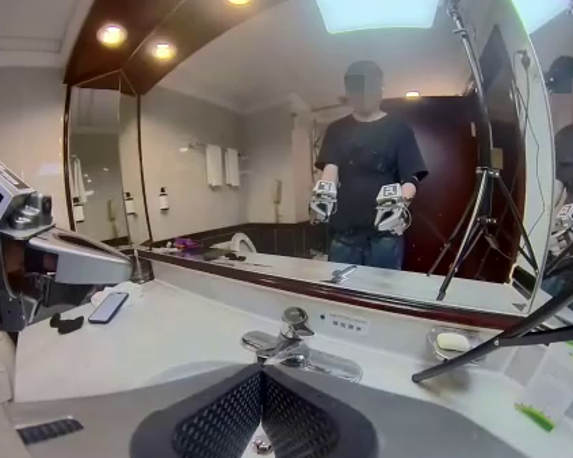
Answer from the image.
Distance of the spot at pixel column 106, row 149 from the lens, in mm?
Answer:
1029 millimeters
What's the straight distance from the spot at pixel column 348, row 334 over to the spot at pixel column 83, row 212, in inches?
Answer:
61.1 inches
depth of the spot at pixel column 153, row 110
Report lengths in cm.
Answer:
125.5 centimeters
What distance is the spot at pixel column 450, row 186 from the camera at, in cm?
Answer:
126.3 centimeters
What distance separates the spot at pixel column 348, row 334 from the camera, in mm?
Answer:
405 millimeters
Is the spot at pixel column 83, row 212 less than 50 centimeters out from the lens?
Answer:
no
